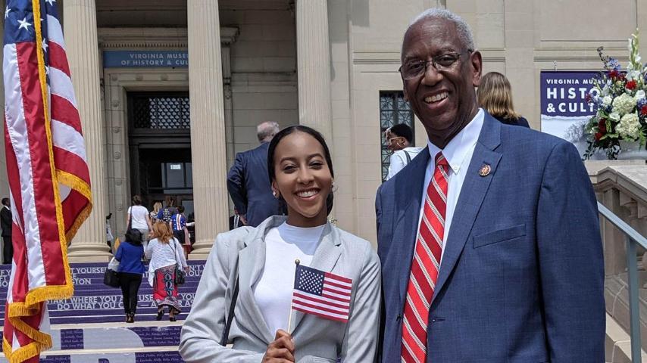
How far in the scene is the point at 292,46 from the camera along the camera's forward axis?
1066 inches

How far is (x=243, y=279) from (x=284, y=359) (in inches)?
15.9

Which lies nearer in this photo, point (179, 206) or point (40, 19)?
point (40, 19)

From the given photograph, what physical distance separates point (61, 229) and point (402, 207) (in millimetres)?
3342

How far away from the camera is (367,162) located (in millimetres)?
24938

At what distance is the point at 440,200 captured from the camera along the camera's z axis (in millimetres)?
2977

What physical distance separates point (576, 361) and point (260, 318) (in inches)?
48.1

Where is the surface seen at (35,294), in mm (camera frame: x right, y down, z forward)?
(-1958, 769, 5477)

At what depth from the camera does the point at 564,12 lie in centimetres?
2562

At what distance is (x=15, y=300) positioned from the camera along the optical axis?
5.55 metres

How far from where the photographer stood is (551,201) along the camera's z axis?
2.66m

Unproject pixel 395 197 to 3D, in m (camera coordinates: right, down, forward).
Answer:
(0.29, 0.06, 3.31)

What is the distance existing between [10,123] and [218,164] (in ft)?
52.1

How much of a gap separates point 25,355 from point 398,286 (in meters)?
3.43

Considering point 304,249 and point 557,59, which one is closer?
point 304,249

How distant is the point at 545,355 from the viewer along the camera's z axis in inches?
105

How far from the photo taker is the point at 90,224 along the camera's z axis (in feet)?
68.4

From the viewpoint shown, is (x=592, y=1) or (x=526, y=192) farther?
(x=592, y=1)

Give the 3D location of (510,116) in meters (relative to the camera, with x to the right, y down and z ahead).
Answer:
(1.36, -0.48, 5.87)

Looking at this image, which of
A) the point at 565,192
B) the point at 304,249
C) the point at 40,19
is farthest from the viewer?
the point at 40,19

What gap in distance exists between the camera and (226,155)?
88.1ft

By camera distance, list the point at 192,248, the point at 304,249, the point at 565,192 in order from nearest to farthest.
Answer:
the point at 565,192
the point at 304,249
the point at 192,248

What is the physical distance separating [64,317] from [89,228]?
19.2ft
